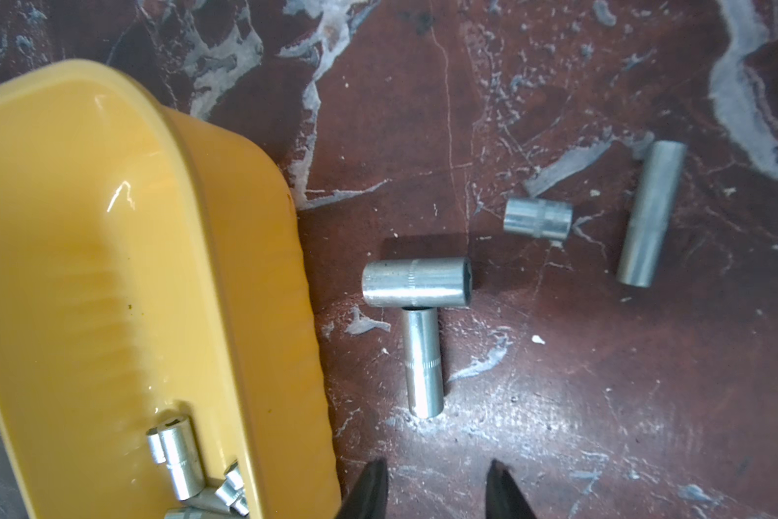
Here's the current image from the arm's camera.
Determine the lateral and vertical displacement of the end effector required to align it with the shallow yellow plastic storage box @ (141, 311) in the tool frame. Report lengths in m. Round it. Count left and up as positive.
0.19, -0.02
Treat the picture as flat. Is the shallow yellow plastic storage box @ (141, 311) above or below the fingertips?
above
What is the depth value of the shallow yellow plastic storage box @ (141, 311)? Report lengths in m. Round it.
0.22
